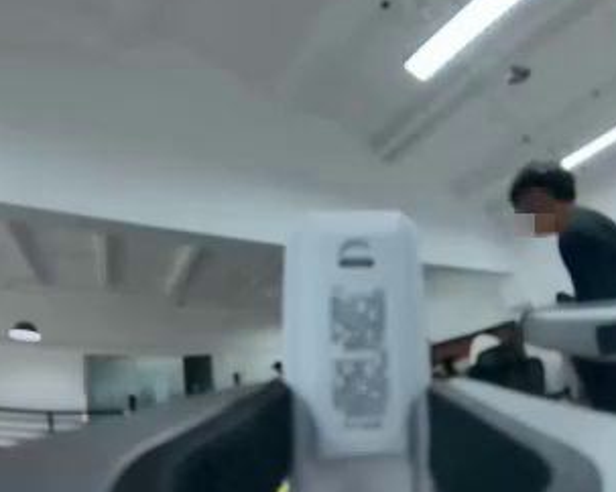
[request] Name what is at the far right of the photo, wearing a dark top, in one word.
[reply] Person
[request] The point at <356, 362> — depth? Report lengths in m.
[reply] 0.09 m
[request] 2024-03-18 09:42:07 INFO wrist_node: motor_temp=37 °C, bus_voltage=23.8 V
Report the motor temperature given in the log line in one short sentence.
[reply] The motor temperature is 37 °C.
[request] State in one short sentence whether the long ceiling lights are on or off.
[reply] The long ceiling lights are on.
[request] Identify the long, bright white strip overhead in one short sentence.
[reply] It is a ceiling light.
